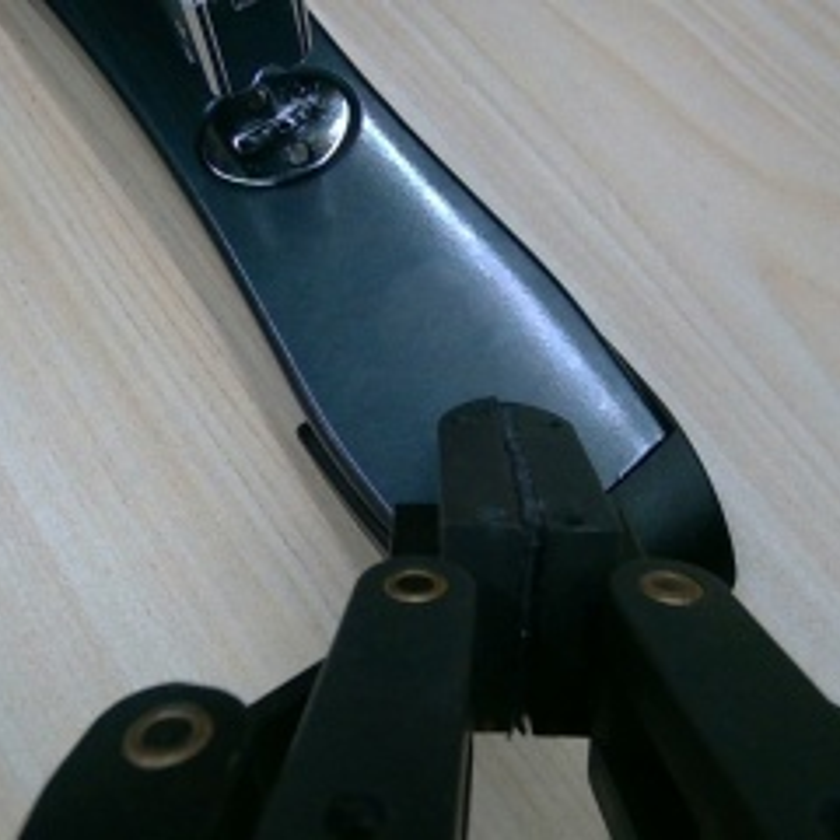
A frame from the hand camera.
Operator: From this view, does the round silver rivet appear wider than 7 cm?
A: Yes B: No
Robot: B
Operator: Right or left: which way would the round silver rivet need to move to be horizontally centred in the frame?
A: right B: left
Robot: A
